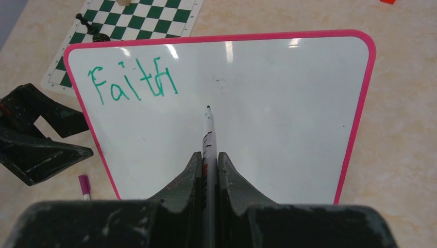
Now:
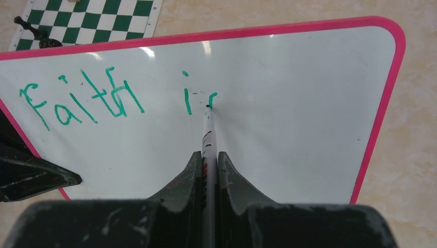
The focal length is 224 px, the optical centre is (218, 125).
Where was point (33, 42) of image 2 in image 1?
[86, 35]
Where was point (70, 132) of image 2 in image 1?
[119, 106]
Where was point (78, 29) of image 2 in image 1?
[124, 28]
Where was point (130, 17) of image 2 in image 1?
[169, 22]
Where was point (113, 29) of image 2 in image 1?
[154, 30]
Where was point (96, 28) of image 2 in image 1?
[140, 28]
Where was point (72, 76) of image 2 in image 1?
[128, 63]
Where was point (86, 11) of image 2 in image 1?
[133, 14]
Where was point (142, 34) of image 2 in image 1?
[179, 36]
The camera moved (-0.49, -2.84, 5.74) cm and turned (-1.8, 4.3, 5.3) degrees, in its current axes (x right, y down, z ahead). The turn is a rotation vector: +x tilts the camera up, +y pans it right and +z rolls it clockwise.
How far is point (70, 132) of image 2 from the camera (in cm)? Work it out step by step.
In image 1: (119, 106)
Lens distortion: small
With the camera's turn undone = (119, 106) rotated by (1.8, -4.3, -5.3) degrees = (96, 108)
Parallax in x = 96 - 70 = 26 px
Pixels from centre = 96 - 218 = -122 px
Depth = (focal length × move right - pixels from centre × move ahead) / parallax = (224 × (-0.49) - (-122) × 5.74) / 26 = (-109.76 - (-700.28)) / 26 = 590.52 / 26 = 22.7 cm
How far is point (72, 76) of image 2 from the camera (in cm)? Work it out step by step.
In image 1: (128, 63)
Lens distortion: small
With the camera's turn undone = (128, 63) rotated by (1.8, -4.3, -5.3) degrees = (101, 63)
Parallax in x = 101 - 72 = 29 px
Pixels from centre = 101 - 218 = -117 px
Depth = (focal length × move right - pixels from centre × move ahead) / parallax = (224 × (-0.49) - (-117) × 5.74) / 29 = (-109.76 - (-671.58)) / 29 = 561.82 / 29 = 19.4 cm
